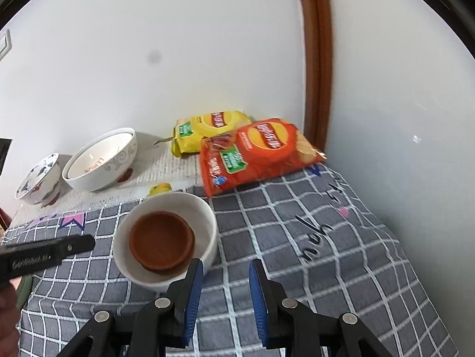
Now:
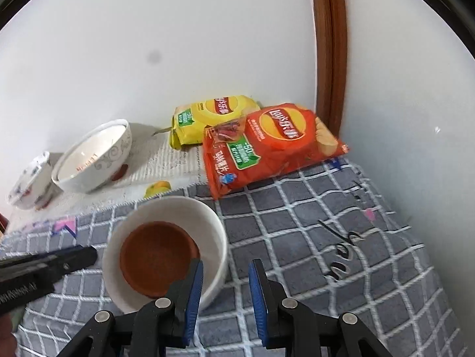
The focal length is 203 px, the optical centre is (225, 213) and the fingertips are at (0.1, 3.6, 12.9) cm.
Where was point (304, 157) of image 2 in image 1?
[285, 164]
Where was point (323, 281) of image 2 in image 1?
[296, 262]
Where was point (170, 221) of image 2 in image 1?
[172, 211]
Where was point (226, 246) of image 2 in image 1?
[216, 234]
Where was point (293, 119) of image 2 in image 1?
[277, 132]
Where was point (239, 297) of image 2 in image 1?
[226, 274]
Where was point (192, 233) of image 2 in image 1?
[189, 221]
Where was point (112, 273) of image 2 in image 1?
[120, 253]
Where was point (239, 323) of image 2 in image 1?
[225, 294]
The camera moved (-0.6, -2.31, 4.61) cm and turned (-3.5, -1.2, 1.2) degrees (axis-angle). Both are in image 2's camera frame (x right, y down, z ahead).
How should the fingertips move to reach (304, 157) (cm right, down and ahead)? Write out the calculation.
In image 1: (285, 164)
Lens distortion: too large to triangulate
Estimated depth ≈ 24.2 cm
Right of the camera ≈ 10.1 cm
Down from the camera ≈ -7.3 cm
Offset = (right, down, depth) − fingertips = (10.1, -7.3, 24.2) − (0.1, 3.6, 12.9) = (10.0, -10.9, 11.3) cm
Between the fingers? no
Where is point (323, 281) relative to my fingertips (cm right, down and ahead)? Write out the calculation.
In image 1: (296, 262)
Lens distortion: too large to triangulate
Estimated depth ≈ 16.2 cm
Right of the camera ≈ 8.8 cm
Down from the camera ≈ 6.1 cm
Offset = (right, down, depth) − fingertips = (8.8, 6.1, 16.2) − (0.1, 3.6, 12.9) = (8.7, 2.5, 3.3) cm
Between the fingers? no
